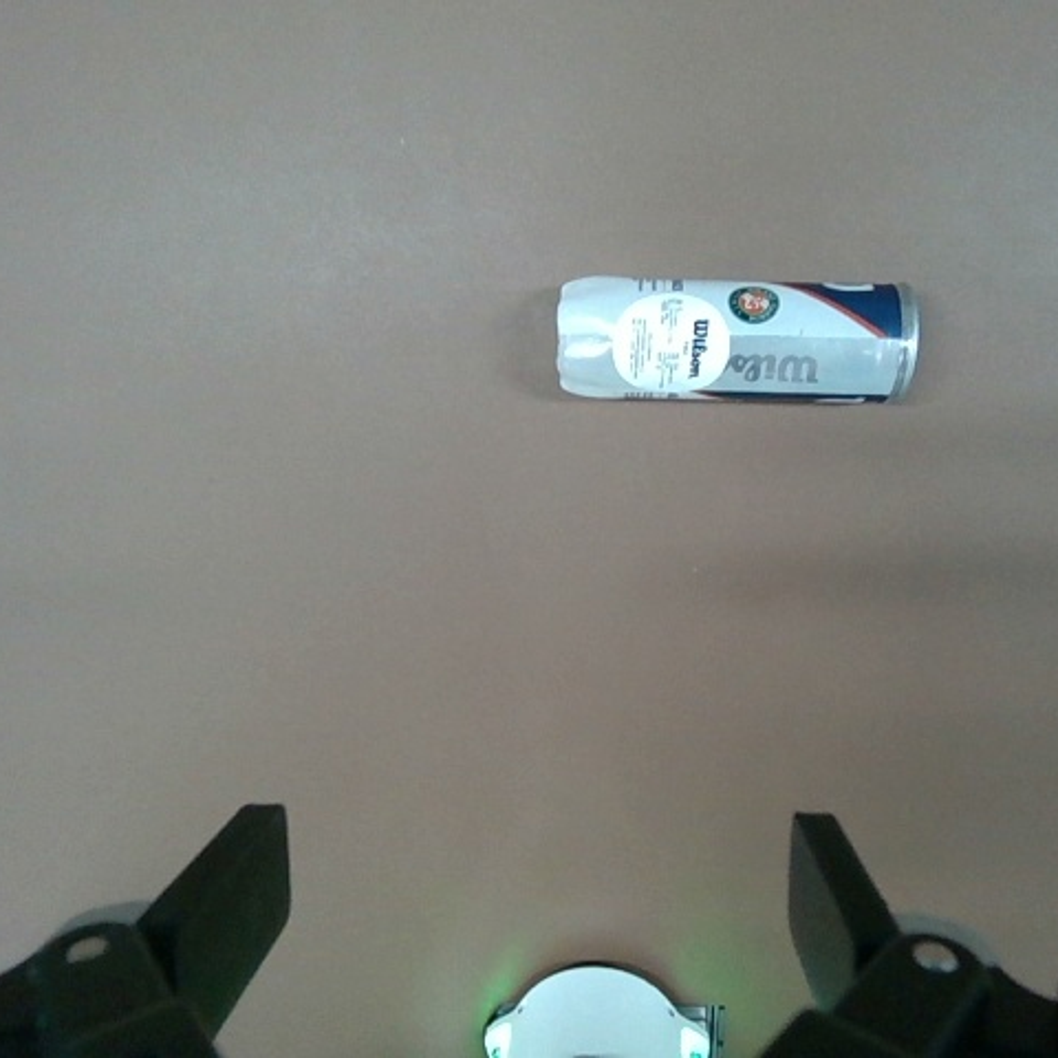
<question>I'd like to know the width of the can at pixel (640, 340). Reply in plain English.</question>
<answer>Maybe 7.1 cm.</answer>
<question>Actual length of the can at pixel (640, 340), please. Reply in plain English.</question>
<answer>I make the can at pixel (640, 340) about 21.4 cm.</answer>
<question>How far away does the can at pixel (640, 340) sit from the point where this was shot? Reply in plain English.</question>
<answer>51.1 cm or so.</answer>
